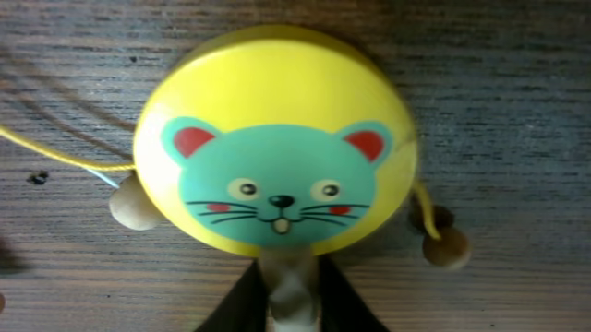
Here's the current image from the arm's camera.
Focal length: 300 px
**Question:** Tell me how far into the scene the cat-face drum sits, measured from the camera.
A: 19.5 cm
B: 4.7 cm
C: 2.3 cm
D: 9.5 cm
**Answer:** B: 4.7 cm

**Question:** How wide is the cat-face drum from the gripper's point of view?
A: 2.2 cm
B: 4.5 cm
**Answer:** B: 4.5 cm

